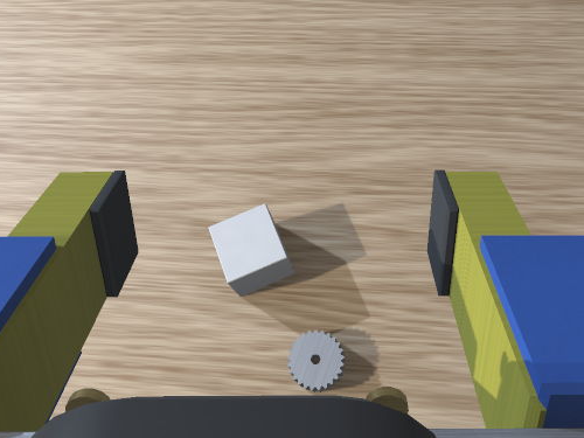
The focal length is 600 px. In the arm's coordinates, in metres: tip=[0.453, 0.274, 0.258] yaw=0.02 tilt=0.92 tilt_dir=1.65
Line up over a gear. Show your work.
Gear: pixel (306, 359)
Spot straight below the gripper: (345, 366)
Offset right in the picture ≈ -0.026 m
Offset up in the picture ≈ 0.004 m
Picture right, in the arm's axes = (cos(yaw), sin(yaw)) = (cos(0.02), sin(0.02)) = (1.000, 0.020)
Picture up, in the arm's axes = (-sin(yaw), cos(yaw)) = (-0.020, 1.000)
Move = offset right × picture right + offset up × picture up = -0.026 × (1.000, 0.020) + 0.004 × (-0.020, 1.000) = (-0.026, 0.003) m
Goal = tip + move = (0.453, 0.274) + (-0.026, 0.003) = (0.427, 0.277) m
Length of the move = √((-0.026)² + 0.003²) = 0.026 m
Already lined up (within 0.02 m)? 0.026 ≥ 0.02, so no
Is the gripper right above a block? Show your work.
Block: pixel (251, 250)
Spot straight below the gripper: (345, 366)
Offset right in the picture ≈ -0.062 m
Offset up in the picture ≈ 0.071 m
Picture right, in the arm's axes = (cos(yaw), sin(yaw)) = (cos(0.02), sin(0.02)) = (1.000, 0.020)
Picture up, in the arm's axes = (-sin(yaw), cos(yaw)) = (-0.020, 1.000)
Move = offset right × picture right + offset up × picture up = -0.062 × (1.000, 0.020) + 0.071 × (-0.020, 1.000) = (-0.063, 0.070) m
Goal = tip + move = (0.453, 0.274) + (-0.063, 0.070) = (0.390, 0.344) m
Length of the move = √((-0.063)² + 0.070²) = 0.094 m
Lined up (within 0.02 m)? 0.094 ≥ 0.02, so no
